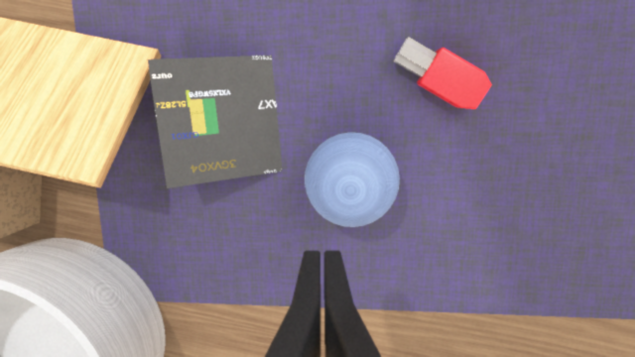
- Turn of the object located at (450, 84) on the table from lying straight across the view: 30°
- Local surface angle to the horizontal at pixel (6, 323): 0°
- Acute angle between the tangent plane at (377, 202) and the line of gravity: 52°
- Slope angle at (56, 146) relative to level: 35°
